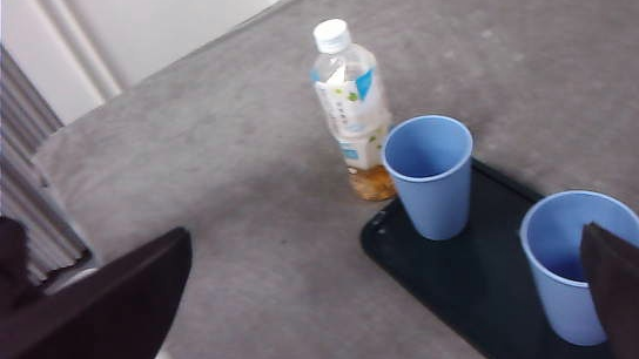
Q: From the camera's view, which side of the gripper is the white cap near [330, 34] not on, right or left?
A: right
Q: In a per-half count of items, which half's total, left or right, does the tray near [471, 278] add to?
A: right
